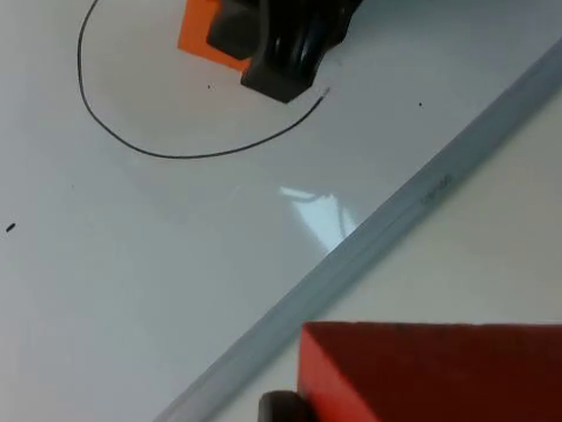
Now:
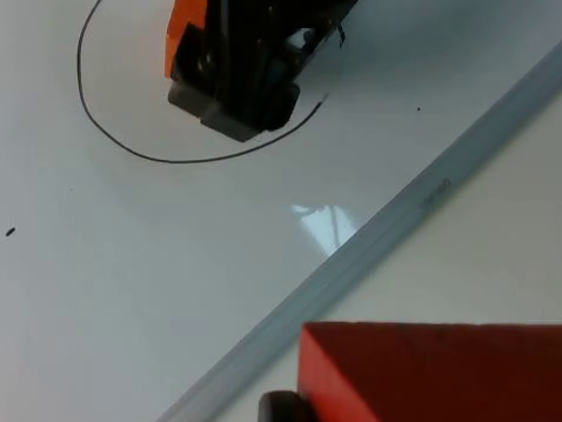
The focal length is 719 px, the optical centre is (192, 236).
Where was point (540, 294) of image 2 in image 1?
[541, 291]
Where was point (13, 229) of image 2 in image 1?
[13, 225]
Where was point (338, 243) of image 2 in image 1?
[340, 240]
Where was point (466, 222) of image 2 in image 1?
[467, 219]
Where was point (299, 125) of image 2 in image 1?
[301, 119]
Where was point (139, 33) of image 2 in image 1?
[139, 29]
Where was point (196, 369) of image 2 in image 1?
[197, 366]
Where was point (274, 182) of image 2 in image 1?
[275, 179]
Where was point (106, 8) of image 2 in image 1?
[106, 4]
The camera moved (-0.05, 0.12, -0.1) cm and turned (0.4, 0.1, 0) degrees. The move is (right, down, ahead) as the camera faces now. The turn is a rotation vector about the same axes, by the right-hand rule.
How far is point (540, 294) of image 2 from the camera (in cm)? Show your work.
Same point in image 1: (541, 291)
Lens distortion: small
Without the rotation = (541, 291) rotated by (-0.4, -0.1, 0) degrees = (540, 296)
Parallax in y = 296 - 294 = 2 px, too small to triangulate
Depth by eye ≈ 39.2 cm
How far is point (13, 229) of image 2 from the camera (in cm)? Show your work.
Same point in image 1: (13, 225)
Lens distortion: small
Without the rotation = (13, 225) rotated by (-0.4, -0.1, 0) degrees = (12, 230)
Parallax in x = 12 - 13 = -1 px, too small to triangulate
Depth by eye ≈ 37.9 cm
